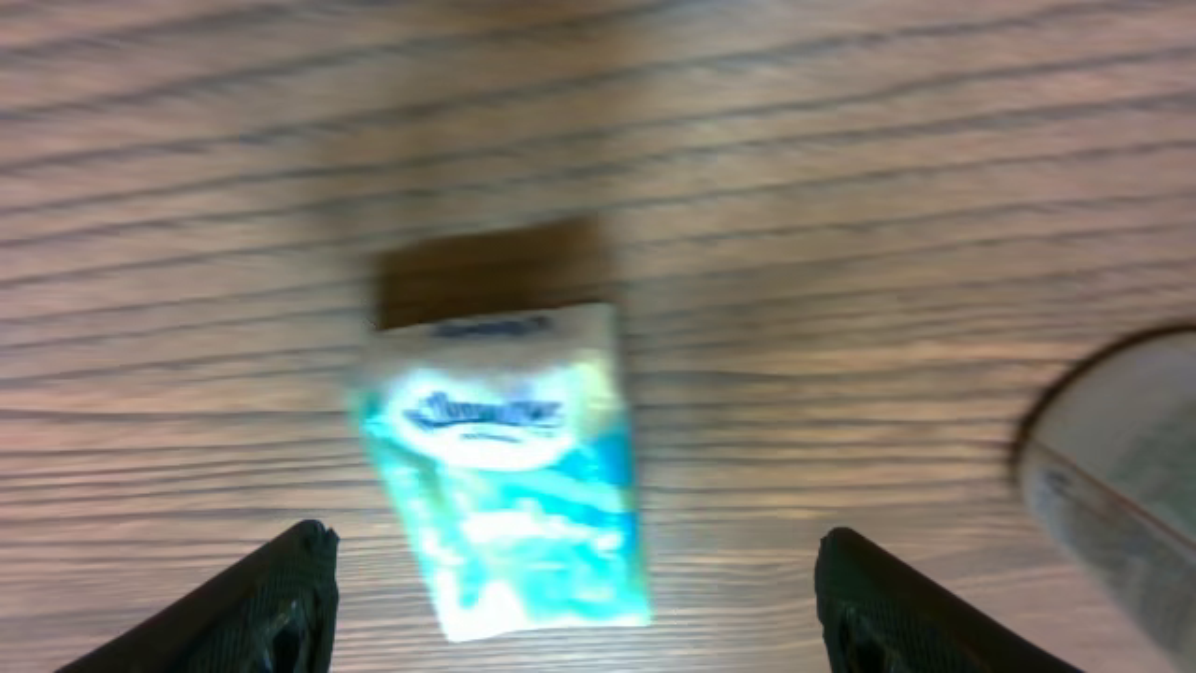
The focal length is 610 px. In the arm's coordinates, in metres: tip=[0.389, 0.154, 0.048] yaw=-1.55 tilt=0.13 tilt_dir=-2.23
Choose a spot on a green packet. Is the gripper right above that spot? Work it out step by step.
Green packet: pixel (488, 400)
Going straight down, the gripper lands at: (579, 449)
Offset right in the picture ≈ -0.017 m
Offset up in the picture ≈ 0.011 m
Picture right, in the arm's axes = (cos(yaw), sin(yaw)) = (cos(-1.55), sin(-1.55)) = (0.021, -1.000)
Picture up, in the arm's axes = (-sin(yaw), cos(yaw)) = (1.000, 0.021)
Move = offset right * picture right + offset up * picture up = -0.017 * (0.021, -1.000) + 0.011 * (1.000, 0.021) = (0.011, 0.017) m
Goal = tip + move = (0.389, 0.154) + (0.011, 0.017) = (0.400, 0.171) m
Length of the move = sqrt(0.011^2 + 0.017^2) = 0.02025 m
Lined up (within 0.02 m)? 0.02025 >= 0.02, so no
